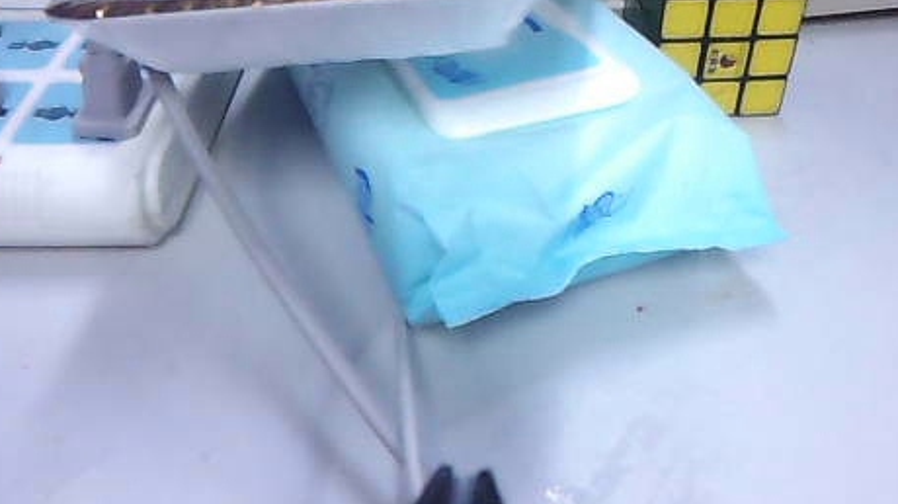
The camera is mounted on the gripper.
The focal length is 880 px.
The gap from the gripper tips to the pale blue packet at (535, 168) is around 6.2 in.
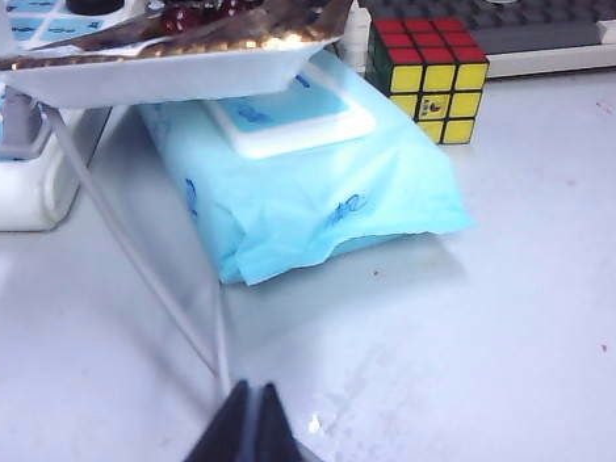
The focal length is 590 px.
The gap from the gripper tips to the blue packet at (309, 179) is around 6.2 in.
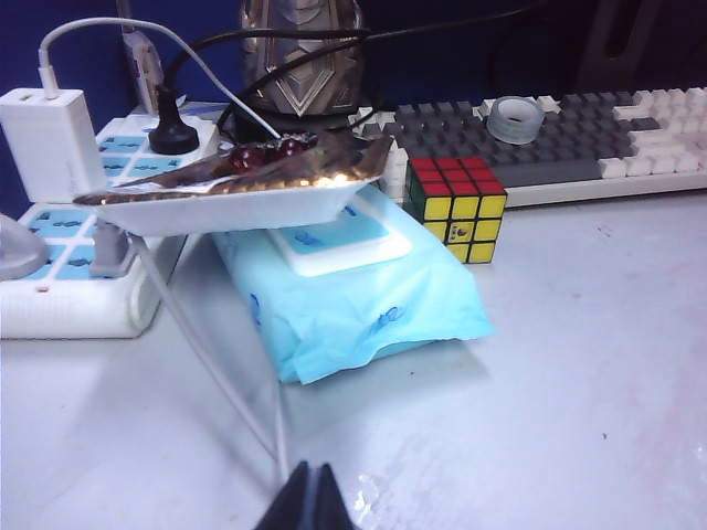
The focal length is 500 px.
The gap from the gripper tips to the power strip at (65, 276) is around 9.6 in.
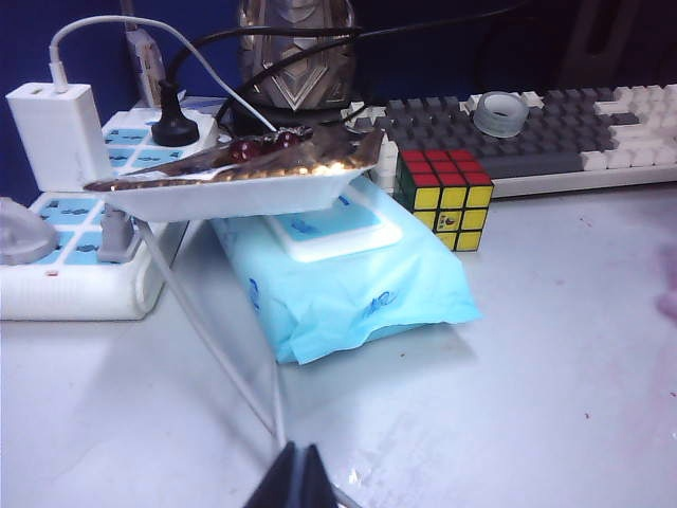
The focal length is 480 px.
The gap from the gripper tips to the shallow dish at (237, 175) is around 5.6 in.
